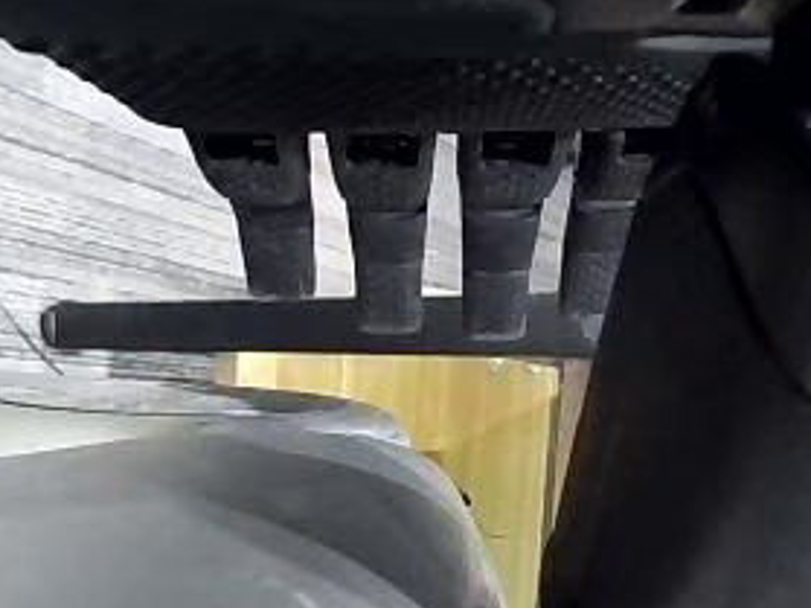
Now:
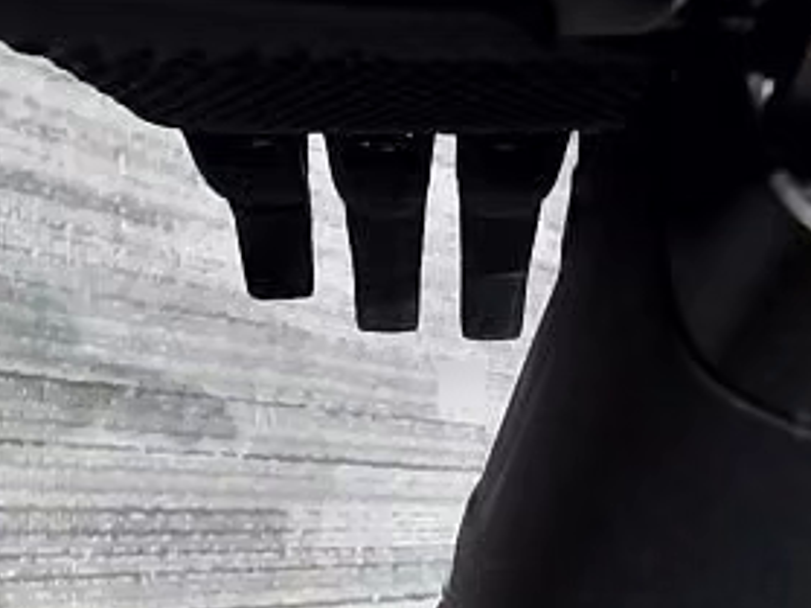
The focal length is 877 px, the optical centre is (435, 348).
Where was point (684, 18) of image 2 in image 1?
on the gripper
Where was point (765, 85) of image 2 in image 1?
on the gripper
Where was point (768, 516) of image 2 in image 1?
on the gripper
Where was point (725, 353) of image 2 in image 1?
on the gripper
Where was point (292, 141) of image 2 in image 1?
on the gripper
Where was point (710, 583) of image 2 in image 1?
on the gripper
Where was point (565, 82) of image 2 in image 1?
on the gripper
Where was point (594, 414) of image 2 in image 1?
on the gripper
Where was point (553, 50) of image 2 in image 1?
on the gripper
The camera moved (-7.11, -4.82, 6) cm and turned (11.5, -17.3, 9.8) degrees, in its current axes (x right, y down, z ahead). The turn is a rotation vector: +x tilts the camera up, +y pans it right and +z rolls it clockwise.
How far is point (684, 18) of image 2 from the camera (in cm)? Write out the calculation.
Same point in image 1: it moves with the camera, so can't triangulate
Depth ≈ 5.5 cm
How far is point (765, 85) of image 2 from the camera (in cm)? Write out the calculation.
Same point in image 1: it moves with the camera, so can't triangulate
Depth ≈ 5.4 cm
